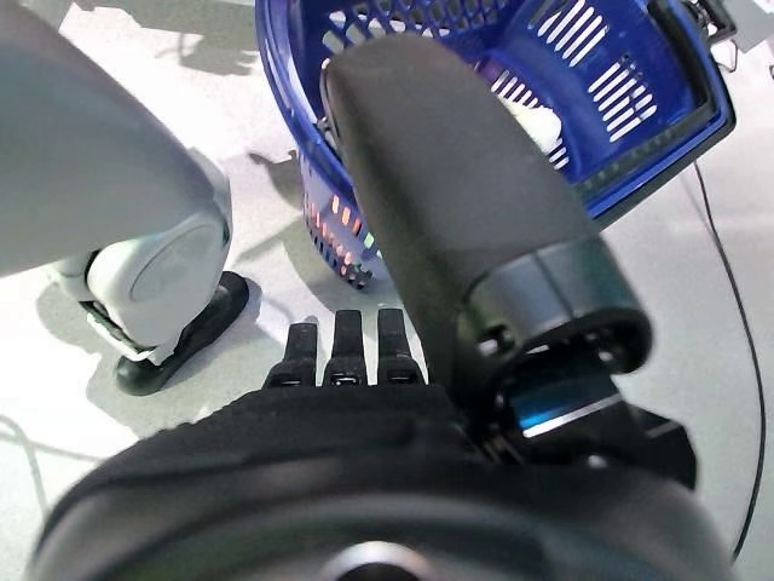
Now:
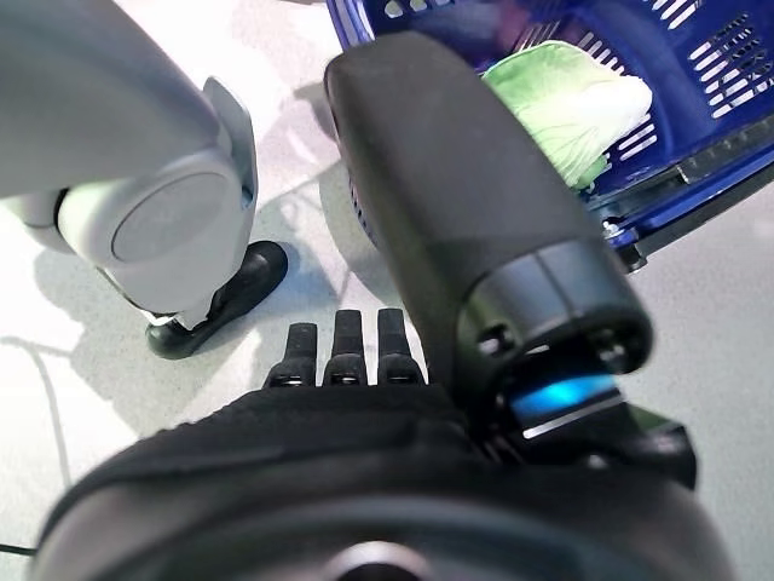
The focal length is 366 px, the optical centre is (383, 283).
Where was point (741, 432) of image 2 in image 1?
[673, 408]
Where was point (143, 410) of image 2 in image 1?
[115, 448]
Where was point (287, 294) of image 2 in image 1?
[250, 321]
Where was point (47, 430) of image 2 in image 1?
[19, 477]
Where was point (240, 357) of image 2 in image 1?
[208, 387]
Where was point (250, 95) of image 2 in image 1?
[203, 135]
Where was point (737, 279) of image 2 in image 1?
[656, 272]
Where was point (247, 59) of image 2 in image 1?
[197, 102]
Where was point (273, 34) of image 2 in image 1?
[221, 77]
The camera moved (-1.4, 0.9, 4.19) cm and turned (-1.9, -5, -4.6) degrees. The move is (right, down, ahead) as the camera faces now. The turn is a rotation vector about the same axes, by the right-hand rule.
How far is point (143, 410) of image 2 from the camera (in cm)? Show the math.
Same point in image 1: (115, 448)
Lens distortion: small
Corrected for the turn = (115, 448) rotated by (1.9, 5, 4.6) degrees = (153, 406)
Parallax in x = 153 - 143 = 10 px
Pixels from centre = 153 - 383 = -230 px
Depth = (focal length * move right - pixels from centre * move ahead) / parallax = (366 * (-1.4) - (-230) * 4.19) / 10 = (-512.4 - (-963.7)) / 10 = 451.3 / 10 = 45.1 cm
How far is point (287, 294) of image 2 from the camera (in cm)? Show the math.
Same point in image 1: (250, 321)
Lens distortion: small
Corrected for the turn = (250, 321) rotated by (1.9, 5, 4.6) degrees = (283, 299)
Parallax in y = 299 - 294 = 5 px, too small to triangulate
Depth by eye ~ 50.9 cm
